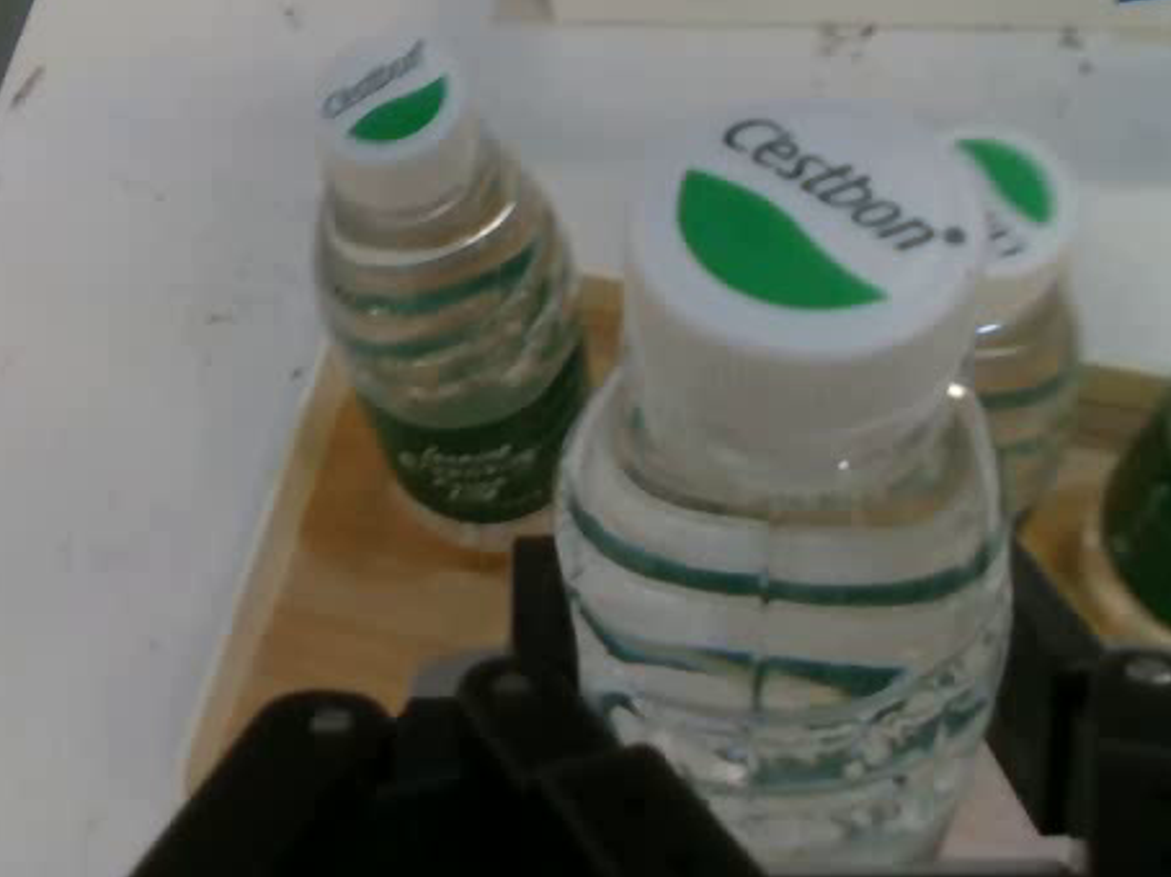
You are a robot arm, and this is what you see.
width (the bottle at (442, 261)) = 56 mm.
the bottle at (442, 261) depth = 322 mm.
